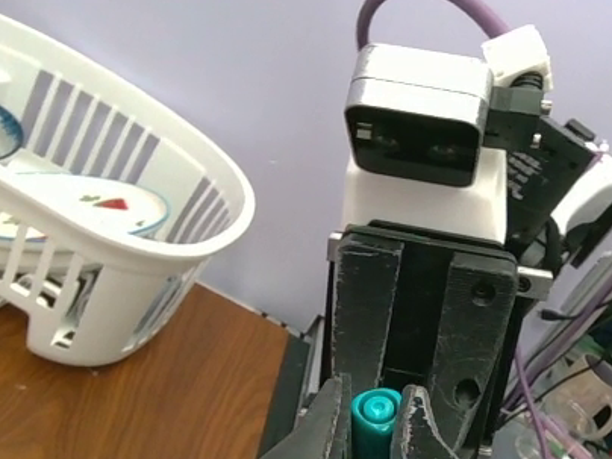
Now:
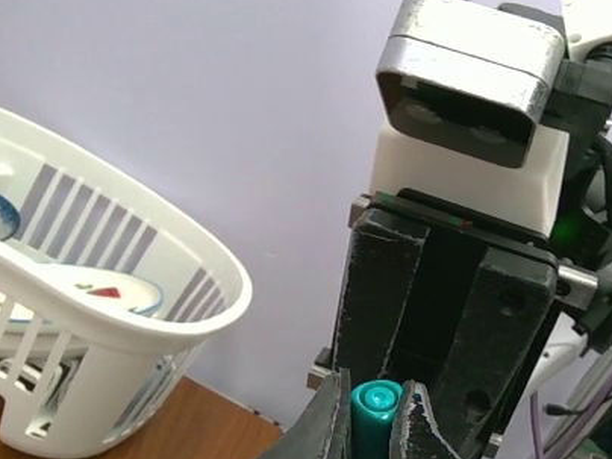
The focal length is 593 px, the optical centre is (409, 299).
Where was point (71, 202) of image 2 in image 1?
[72, 108]
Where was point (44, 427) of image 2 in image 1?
[68, 336]
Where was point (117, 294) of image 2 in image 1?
[124, 206]
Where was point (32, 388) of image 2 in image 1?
[53, 303]
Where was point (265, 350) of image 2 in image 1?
[271, 255]
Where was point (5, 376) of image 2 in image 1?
[27, 293]
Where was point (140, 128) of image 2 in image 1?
[134, 30]
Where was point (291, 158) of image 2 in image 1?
[290, 63]
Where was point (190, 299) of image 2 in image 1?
[195, 208]
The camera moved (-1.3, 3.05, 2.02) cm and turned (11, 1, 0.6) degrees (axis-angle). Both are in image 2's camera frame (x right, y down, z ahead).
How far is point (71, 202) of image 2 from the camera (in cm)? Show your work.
Same point in image 1: (72, 108)
Lens distortion: small
With the camera's turn undone = (72, 108) rotated by (-11, -1, -0.6) degrees = (71, 230)
Disparity in y = 230 - 202 = 28 px
Pixels from centre = 230 - 299 = -69 px
Depth = (focal length * move down - pixels from centre * move ahead) / disparity = (593 * 3.05 - (-69) * 2.02) / 28 = (1808.65 - (-139.38)) / 28 = 1948.03 / 28 = 69.6 cm
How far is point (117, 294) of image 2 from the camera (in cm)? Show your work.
Same point in image 1: (124, 206)
Lens distortion: small
With the camera's turn undone = (124, 206) rotated by (-11, -1, -0.6) degrees = (114, 323)
Disparity in y = 323 - 294 = 29 px
Pixels from centre = 323 - 299 = 24 px
Depth = (focal length * move down - pixels from centre * move ahead) / disparity = (593 * 3.05 - 24 * 2.02) / 29 = (1808.65 - 48.48) / 29 = 1760.17 / 29 = 60.7 cm
